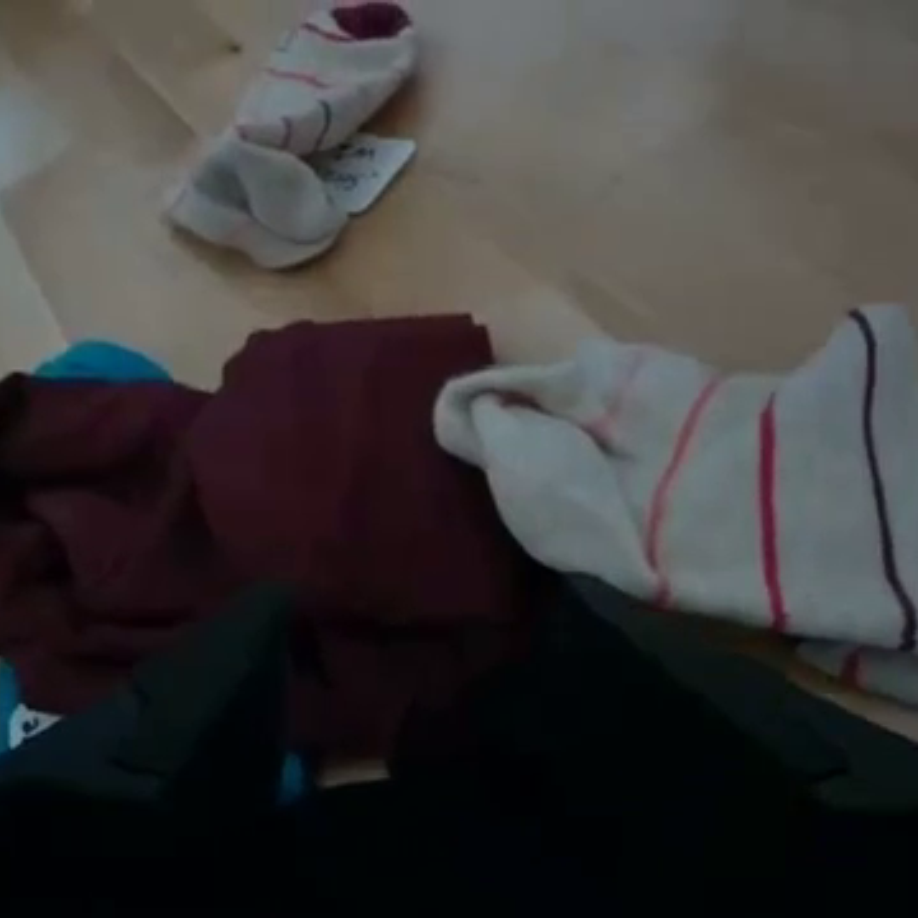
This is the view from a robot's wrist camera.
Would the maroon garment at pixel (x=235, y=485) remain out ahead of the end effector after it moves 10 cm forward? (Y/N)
N.

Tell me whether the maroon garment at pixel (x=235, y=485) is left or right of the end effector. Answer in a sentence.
To line up with the maroon garment at pixel (x=235, y=485), the gripper must shift left.

